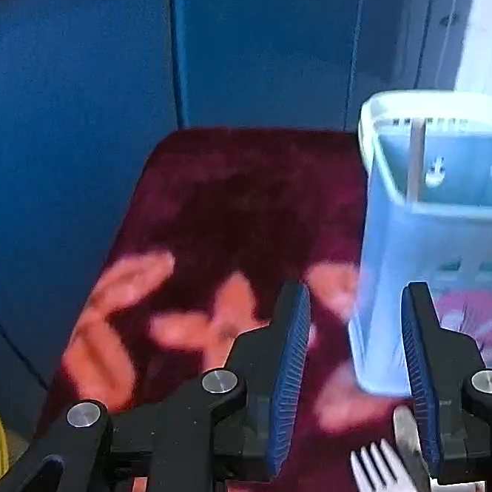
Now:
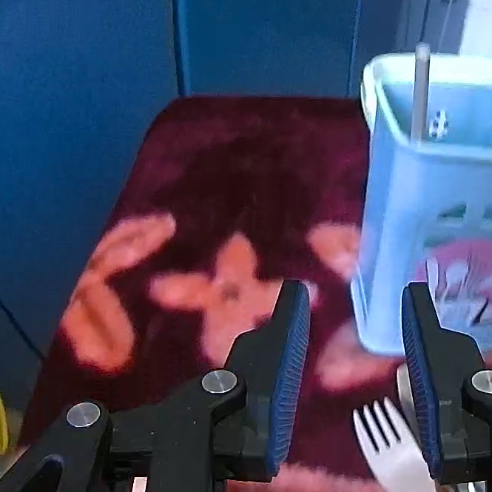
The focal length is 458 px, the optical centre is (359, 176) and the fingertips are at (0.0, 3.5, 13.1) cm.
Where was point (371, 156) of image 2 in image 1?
[369, 196]
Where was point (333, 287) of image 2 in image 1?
[330, 327]
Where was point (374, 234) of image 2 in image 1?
[372, 278]
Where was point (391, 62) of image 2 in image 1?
[389, 98]
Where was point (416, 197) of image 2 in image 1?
[412, 252]
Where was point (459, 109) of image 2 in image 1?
[456, 155]
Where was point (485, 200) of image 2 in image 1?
[480, 255]
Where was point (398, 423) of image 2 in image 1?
[394, 463]
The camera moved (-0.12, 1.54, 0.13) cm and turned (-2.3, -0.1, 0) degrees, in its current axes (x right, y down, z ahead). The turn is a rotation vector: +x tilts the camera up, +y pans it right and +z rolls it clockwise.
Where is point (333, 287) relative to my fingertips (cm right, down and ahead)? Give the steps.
In image 1: (330, 327)
Lens distortion: too large to triangulate
Depth: about 28.5 cm
Right of the camera: about -1.7 cm
Down from the camera: about 7.1 cm
Offset = (right, down, depth) - fingertips = (-1.7, 7.1, 28.5) - (0.0, 3.5, 13.1) = (-1.7, 3.6, 15.4) cm
Between the fingers? no
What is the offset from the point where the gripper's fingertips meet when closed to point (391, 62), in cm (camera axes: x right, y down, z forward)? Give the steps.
In image 1: (389, 98)
Lens distortion: too large to triangulate
Depth: about 35.7 cm
Right of the camera: about 2.6 cm
Down from the camera: about -9.1 cm
Offset = (right, down, depth) - fingertips = (2.6, -9.1, 35.7) - (0.0, 3.5, 13.1) = (2.6, -12.6, 22.6) cm
Between the fingers? no
